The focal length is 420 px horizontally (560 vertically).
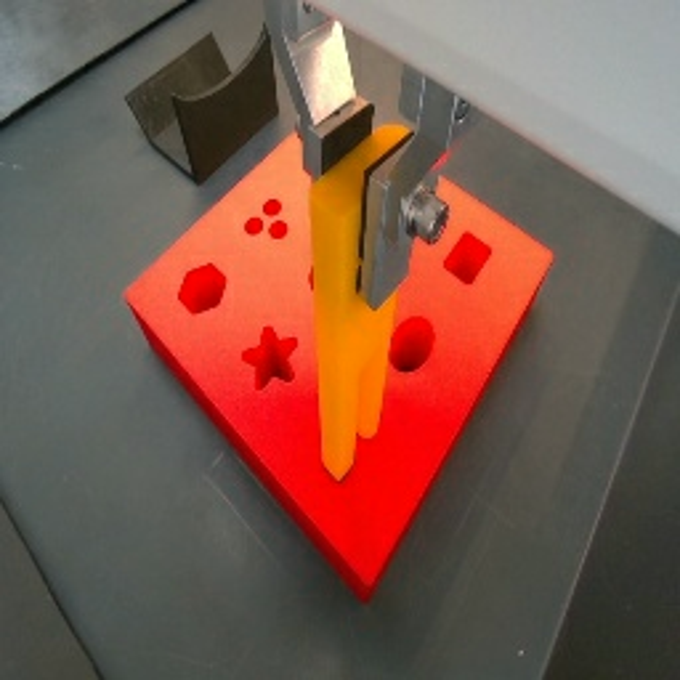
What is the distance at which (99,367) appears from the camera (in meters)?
0.335

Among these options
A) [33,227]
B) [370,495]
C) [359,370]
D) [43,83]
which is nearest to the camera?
[359,370]

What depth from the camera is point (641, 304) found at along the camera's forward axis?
35.2cm

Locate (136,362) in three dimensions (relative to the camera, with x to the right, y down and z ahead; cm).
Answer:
(-15.9, 1.2, 33.7)

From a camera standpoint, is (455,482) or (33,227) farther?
(33,227)

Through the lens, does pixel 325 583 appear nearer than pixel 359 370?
No

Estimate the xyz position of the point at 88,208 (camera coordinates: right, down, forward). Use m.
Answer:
(-0.244, -0.101, 0.414)

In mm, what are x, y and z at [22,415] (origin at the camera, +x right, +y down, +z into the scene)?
(-239, 42, 318)

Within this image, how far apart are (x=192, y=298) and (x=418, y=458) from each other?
0.626ft

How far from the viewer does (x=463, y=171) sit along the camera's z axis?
42.5cm

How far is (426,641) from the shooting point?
250 mm

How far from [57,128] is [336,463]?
0.462 meters

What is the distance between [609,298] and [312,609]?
310 mm

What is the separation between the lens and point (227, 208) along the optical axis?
1.109 ft

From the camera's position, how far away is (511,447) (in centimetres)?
30.0

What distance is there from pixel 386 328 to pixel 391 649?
0.514 feet

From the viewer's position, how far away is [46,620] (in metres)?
0.245

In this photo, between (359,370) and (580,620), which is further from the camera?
(580,620)

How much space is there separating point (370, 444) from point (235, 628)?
120 millimetres

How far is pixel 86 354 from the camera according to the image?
13.42 inches

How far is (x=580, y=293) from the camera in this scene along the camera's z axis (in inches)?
14.07

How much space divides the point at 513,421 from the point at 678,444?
0.314 ft

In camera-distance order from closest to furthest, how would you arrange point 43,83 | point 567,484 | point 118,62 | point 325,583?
point 325,583 < point 567,484 < point 43,83 < point 118,62
